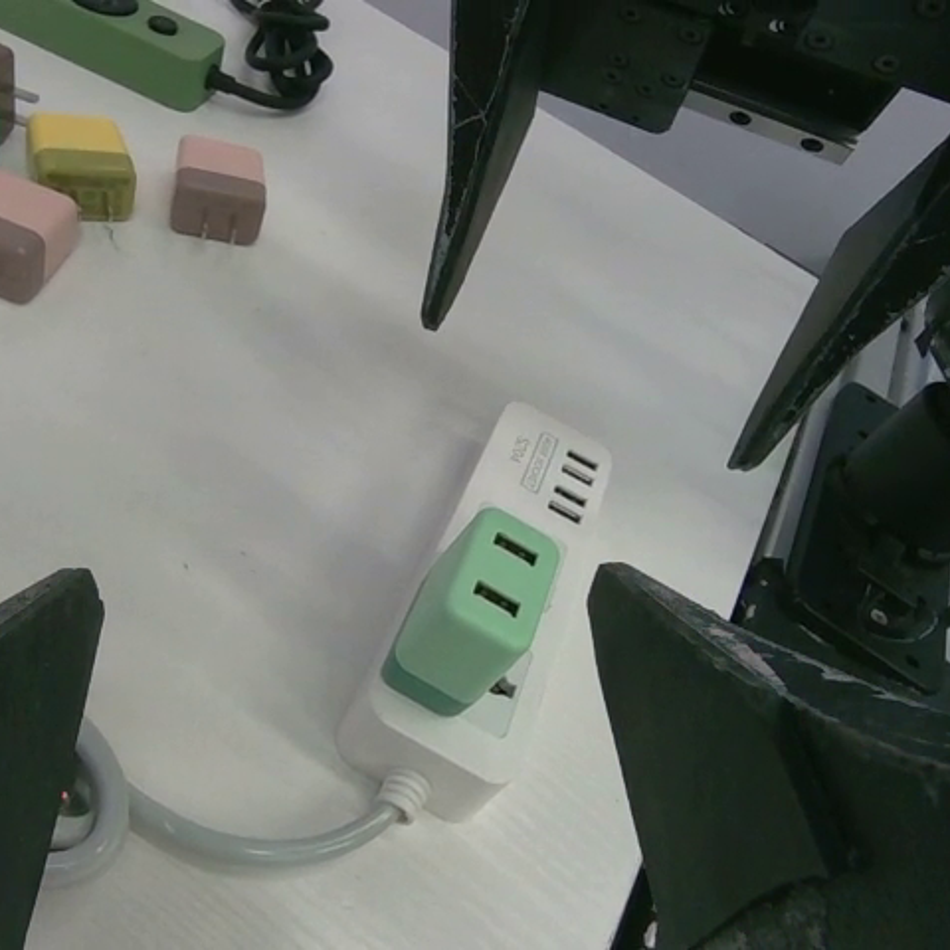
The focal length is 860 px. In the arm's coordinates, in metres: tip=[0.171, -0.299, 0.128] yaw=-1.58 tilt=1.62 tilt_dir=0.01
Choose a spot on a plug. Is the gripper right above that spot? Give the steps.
Plug: pixel (474, 612)
Where the gripper would land: (225, 828)
Error right in the image ≈ 0.045 m
Error up in the image ≈ 0.029 m
Image right, in the arm's axes = (cos(yaw), sin(yaw)) = (cos(-1.58), sin(-1.58)) = (-0.009, -1.000)
Image up, in the arm's axes = (-sin(yaw), cos(yaw)) = (1.000, -0.009)
Move = error right × image right + error up × image up = 0.045 × (-0.009, -1.000) + 0.029 × (1.000, -0.009) = (0.029, -0.045) m
Target = tip + move = (0.171, -0.299) + (0.029, -0.045) = (0.200, -0.344) m
Distance to move = √(0.029² + (-0.045)²) = 0.054 m
Lined up (within 0.02 m)? 0.054 ≥ 0.02, so no
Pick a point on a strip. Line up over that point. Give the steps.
Strip: pixel (543, 477)
Where the gripper would land: (225, 828)
Error right in the image ≈ 0.100 m
Error up in the image ≈ 0.126 m
Image right, in the arm's axes = (cos(yaw), sin(yaw)) = (cos(-1.58), sin(-1.58)) = (-0.009, -1.000)
Image up, in the arm's axes = (-sin(yaw), cos(yaw)) = (1.000, -0.009)
Move = error right × image right + error up × image up = 0.100 × (-0.009, -1.000) + 0.126 × (1.000, -0.009) = (0.125, -0.101) m
Target = tip + move = (0.171, -0.299) + (0.125, -0.101) = (0.296, -0.400) m
Distance to move = √(0.125² + (-0.101)²) = 0.161 m
Already lined up (within 0.02 m)? 0.161 ≥ 0.02, so no
